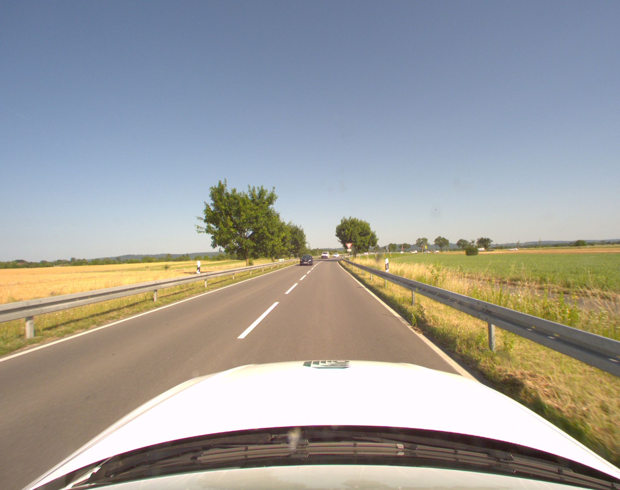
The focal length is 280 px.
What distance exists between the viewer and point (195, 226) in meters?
29.4

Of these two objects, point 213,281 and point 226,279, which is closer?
point 213,281

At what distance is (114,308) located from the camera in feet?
27.6

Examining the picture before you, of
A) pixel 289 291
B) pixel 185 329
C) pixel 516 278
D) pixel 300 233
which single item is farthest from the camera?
pixel 300 233

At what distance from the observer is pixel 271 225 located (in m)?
31.0

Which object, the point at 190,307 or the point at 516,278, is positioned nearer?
the point at 190,307

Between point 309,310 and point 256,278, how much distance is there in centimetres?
1149

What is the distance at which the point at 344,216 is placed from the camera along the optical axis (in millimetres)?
59177

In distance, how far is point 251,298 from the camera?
9.91 metres

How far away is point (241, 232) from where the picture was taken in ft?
103

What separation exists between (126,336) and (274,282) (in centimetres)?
1042

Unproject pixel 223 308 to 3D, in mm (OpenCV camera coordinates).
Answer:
(-2498, 1809, 8265)

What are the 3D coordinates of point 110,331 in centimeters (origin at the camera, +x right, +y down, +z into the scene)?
(-408, 175, 594)

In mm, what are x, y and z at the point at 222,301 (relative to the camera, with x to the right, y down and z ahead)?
(-2902, 1852, 9509)

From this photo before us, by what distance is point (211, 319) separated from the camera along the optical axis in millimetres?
6748

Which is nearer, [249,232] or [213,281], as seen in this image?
[213,281]

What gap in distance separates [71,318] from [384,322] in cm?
836

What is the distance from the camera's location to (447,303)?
5585 mm

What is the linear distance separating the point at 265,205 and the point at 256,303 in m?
23.1

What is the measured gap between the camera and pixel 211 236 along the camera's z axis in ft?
115

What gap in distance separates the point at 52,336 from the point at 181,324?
229cm

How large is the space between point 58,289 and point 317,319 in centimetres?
1856

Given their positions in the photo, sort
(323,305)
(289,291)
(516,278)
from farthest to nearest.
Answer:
1. (516,278)
2. (289,291)
3. (323,305)
